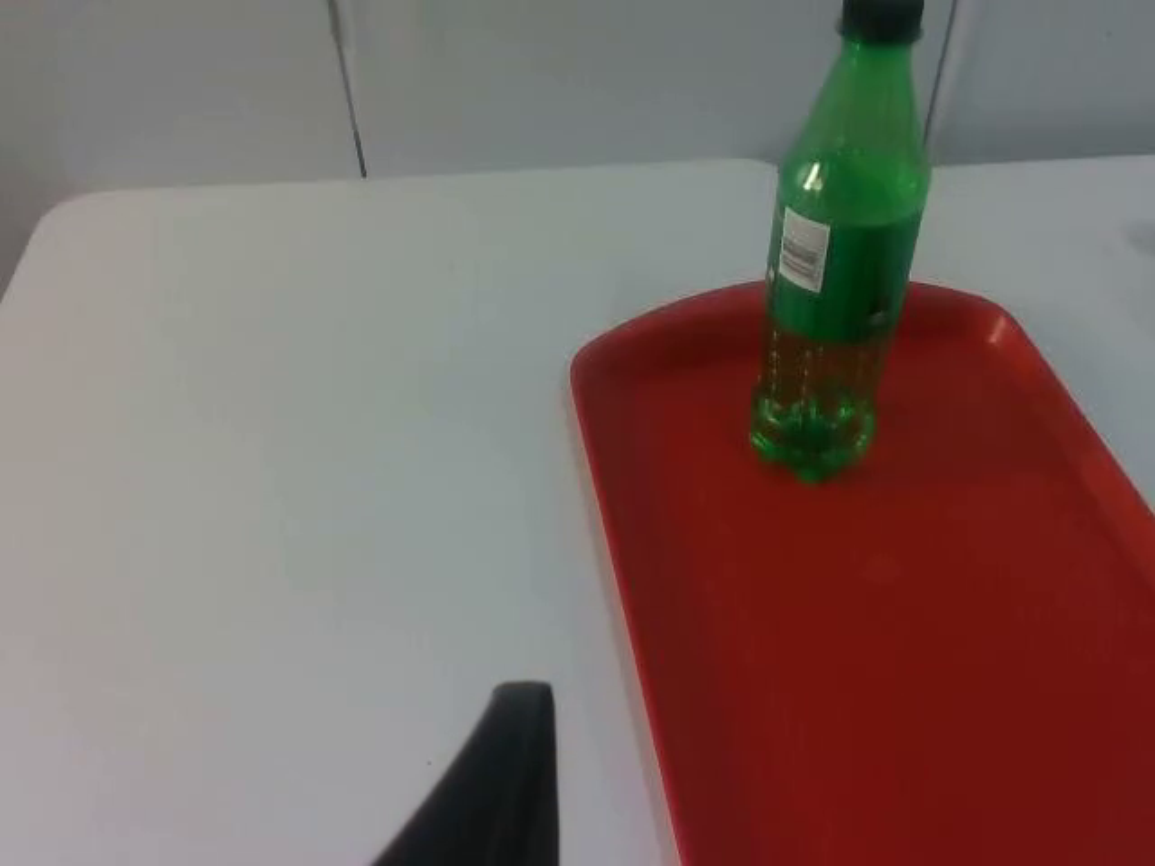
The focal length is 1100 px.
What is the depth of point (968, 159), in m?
0.81
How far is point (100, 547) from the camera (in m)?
0.53
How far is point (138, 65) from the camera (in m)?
0.69
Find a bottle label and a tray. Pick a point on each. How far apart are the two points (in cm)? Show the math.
Bottle label: pixel (836, 278), depth: about 46.4 cm
Tray: pixel (896, 657), depth: about 48.4 cm
Difference across the image: about 16.5 cm
Depth difference = 48.4 - 46.4 = 2.0 cm
Straight-line distance = sqrt(difference across the image^2 + depth difference^2) = sqrt(16.5^2 + 2.0^2) = 16.6 cm
